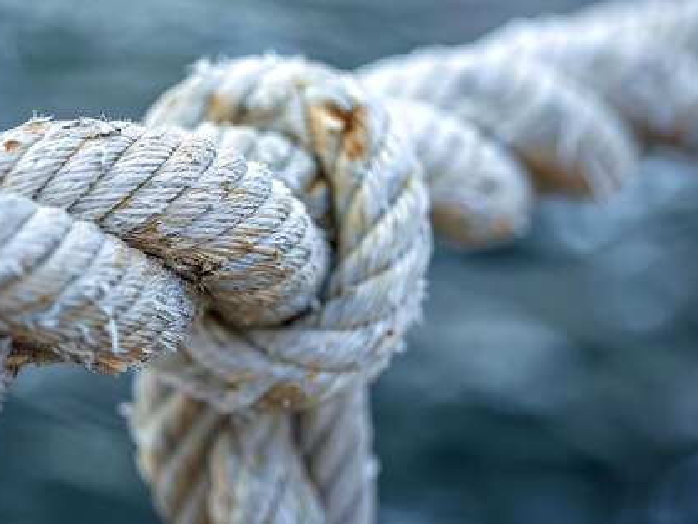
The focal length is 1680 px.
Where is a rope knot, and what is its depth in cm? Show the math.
Position in the image: (349, 216)
Edge pixels: (308, 62), (312, 404)
Size in pixels = √((312 − 308)² + (404 − 62)²) = 342 px
Real size ≈ 7.0 cm
Depth = focal length × real size ÷ size in pixels = 1680 × 7.0 ÷ 342 = 34.4 cm
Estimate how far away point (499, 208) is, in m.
0.432
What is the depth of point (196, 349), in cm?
33.8
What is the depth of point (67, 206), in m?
0.289
